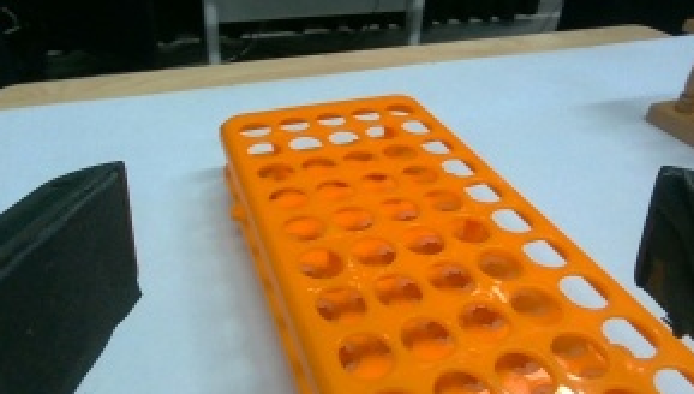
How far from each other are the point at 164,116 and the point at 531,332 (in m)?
0.311

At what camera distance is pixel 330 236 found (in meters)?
0.218

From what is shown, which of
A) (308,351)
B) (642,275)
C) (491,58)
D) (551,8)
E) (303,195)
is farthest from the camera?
(551,8)

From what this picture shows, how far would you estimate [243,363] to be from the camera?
223 millimetres

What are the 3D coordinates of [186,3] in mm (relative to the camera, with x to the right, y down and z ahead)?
(-646, -774, 2028)

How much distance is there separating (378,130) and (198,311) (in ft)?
0.454

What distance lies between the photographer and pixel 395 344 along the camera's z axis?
6.94 inches

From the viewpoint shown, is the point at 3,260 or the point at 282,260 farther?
the point at 282,260

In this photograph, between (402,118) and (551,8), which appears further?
(551,8)

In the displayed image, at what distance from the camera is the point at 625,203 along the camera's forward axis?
335mm

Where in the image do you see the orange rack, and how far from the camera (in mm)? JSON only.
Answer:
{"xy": [428, 282], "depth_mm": 200}

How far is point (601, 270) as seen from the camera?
210mm

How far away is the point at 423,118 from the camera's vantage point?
0.310m

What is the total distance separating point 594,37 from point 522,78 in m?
0.247

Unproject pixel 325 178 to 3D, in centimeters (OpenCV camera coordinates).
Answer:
(-1.1, -0.9, 25.4)

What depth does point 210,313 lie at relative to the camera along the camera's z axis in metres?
0.243

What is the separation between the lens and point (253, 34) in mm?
2220

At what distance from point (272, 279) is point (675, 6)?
1.393 meters
